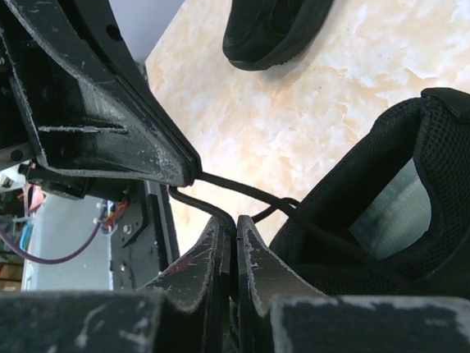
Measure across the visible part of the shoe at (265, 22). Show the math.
Actual span ≈ 9.3 cm
Edges: (228, 22), (323, 22)
Span in pixels = 323 − 228 = 95 px
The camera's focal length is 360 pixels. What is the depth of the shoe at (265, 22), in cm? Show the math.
Distance = focal length × actual span / span in pixels = 360 × 9.3 / 95 = 35.2 cm
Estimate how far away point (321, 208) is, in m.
0.184
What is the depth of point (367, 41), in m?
0.301
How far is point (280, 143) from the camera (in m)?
0.347
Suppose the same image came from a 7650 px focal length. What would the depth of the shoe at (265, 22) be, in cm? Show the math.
Distance = focal length × actual span / span in pixels = 7650 × 9.3 / 95 = 748.9 cm
